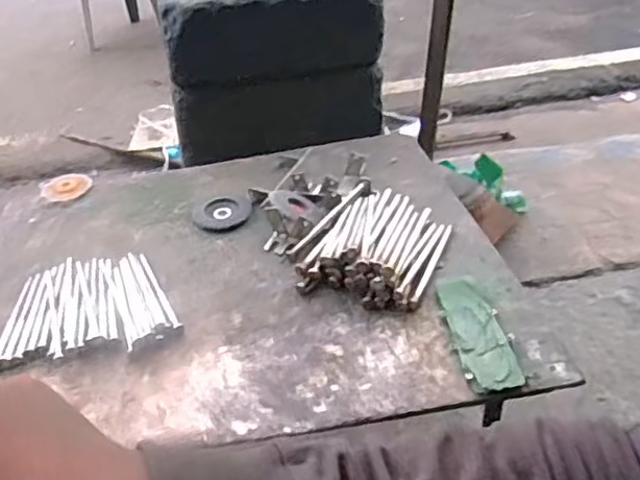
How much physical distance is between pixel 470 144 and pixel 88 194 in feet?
5.05

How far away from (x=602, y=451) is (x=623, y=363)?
1.18 metres

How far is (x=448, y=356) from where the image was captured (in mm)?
790

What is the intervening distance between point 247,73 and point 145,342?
0.60 m

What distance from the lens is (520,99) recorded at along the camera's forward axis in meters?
2.41

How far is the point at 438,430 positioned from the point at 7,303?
0.74 metres

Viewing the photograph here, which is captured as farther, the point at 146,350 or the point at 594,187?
the point at 594,187

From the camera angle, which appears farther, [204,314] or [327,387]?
[204,314]

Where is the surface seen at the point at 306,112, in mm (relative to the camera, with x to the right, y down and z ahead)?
(-29, -252, 1265)

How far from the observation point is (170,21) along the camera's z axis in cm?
109.0

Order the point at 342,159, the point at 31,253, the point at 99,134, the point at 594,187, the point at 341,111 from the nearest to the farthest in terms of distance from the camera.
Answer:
the point at 31,253 → the point at 342,159 → the point at 341,111 → the point at 594,187 → the point at 99,134

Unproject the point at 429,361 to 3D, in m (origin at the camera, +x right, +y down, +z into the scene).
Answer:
(0.125, 0.141, 0.791)

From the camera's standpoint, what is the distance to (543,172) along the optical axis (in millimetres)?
1836

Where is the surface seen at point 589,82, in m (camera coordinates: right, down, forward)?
(0.965, -0.577, 2.505)

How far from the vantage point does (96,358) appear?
2.602ft

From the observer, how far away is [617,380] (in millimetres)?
1321

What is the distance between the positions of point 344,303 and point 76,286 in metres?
0.37

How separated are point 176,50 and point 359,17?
334 mm

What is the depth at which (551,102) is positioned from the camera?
2.44m

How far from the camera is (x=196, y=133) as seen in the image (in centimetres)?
121.6

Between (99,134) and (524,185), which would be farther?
(99,134)

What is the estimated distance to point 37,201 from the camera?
42.57 inches

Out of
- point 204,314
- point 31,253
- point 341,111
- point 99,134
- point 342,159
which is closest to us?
point 204,314
